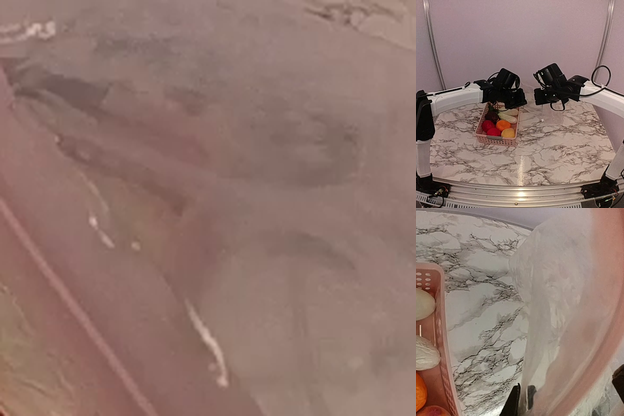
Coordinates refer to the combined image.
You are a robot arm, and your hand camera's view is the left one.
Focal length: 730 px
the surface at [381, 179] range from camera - 14.9 inches
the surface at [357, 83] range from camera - 16.2 inches
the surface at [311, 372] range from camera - 13.2 inches
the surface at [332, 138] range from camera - 15.5 inches
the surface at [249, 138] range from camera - 15.5 inches
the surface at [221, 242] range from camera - 14.2 inches
